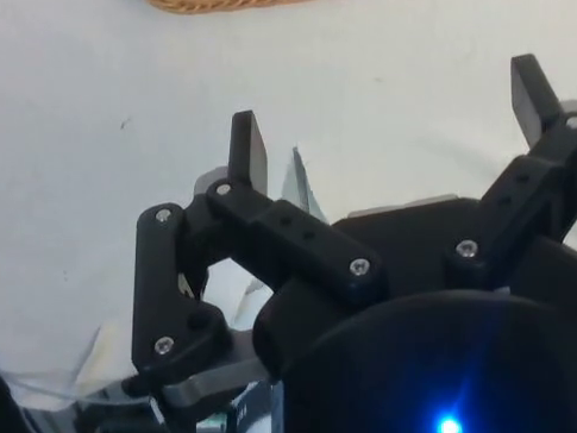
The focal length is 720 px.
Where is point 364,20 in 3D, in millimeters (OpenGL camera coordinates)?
(62, 160, -590)

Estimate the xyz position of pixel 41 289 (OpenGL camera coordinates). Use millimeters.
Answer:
(-264, -78, -779)

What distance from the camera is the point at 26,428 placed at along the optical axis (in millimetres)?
1037

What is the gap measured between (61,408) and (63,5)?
578 millimetres

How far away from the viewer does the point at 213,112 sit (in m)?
0.64

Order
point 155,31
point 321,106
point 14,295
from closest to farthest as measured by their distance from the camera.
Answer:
point 155,31 < point 321,106 < point 14,295

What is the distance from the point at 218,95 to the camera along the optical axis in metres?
0.63

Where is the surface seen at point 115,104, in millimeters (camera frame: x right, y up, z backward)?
(-148, 97, -622)

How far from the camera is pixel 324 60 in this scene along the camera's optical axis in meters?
0.61

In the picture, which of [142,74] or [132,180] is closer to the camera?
[142,74]

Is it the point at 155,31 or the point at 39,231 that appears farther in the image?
the point at 39,231

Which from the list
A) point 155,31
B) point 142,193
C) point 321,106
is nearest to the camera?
point 155,31

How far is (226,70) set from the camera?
61.0 centimetres

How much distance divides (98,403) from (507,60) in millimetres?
653

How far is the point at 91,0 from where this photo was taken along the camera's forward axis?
0.55 metres

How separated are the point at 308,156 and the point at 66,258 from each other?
27.5cm

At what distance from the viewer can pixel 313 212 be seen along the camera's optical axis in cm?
73.6

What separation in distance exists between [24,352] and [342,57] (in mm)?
518

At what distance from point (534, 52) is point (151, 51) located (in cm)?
32.8

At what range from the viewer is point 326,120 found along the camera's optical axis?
65.7cm

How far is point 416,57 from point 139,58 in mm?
234

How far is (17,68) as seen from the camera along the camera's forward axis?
1.931 feet
